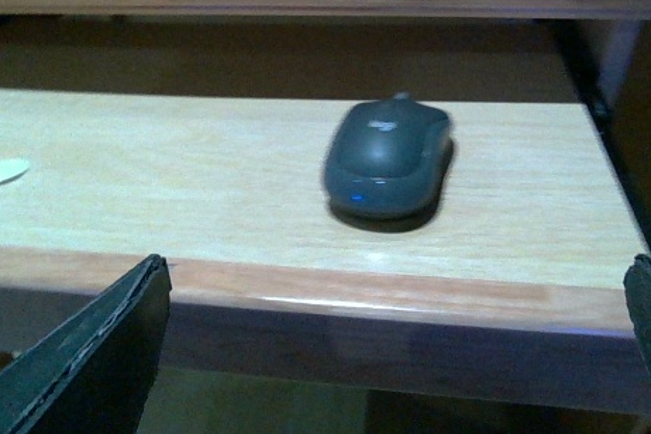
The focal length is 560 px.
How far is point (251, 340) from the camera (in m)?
0.22
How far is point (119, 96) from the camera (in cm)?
38.7
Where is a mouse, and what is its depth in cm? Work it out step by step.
Pixel: (388, 157)
Edges: (331, 140), (443, 178)
Apparent size = √((443 − 331)² + (178 − 140)²) = 118 px
True size ≈ 5.8 cm
Distance = focal length × true size ÷ apparent size = 560 × 5.8 ÷ 118 = 27.5 cm
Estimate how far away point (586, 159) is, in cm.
30.2
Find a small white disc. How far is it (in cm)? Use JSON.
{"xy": [3, 172], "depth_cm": 32.0}
